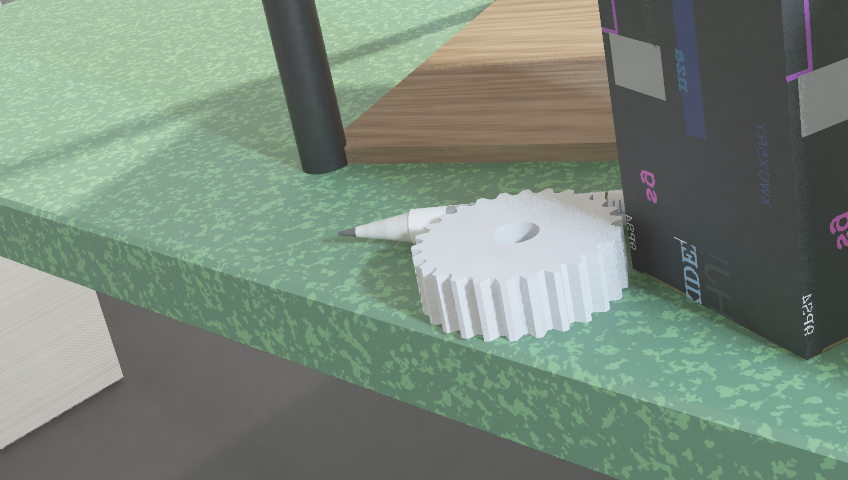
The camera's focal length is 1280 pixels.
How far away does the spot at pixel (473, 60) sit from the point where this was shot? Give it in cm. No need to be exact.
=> Roughly 53 centimetres
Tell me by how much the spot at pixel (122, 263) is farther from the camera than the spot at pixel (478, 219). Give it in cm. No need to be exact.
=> Roughly 9 centimetres
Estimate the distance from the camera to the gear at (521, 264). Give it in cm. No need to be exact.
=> Roughly 33 centimetres
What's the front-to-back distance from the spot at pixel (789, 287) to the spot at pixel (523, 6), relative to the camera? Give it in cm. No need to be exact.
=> Roughly 30 centimetres
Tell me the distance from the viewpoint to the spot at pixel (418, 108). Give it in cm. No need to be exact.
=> Roughly 49 centimetres
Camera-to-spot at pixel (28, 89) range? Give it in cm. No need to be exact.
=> Roughly 65 centimetres
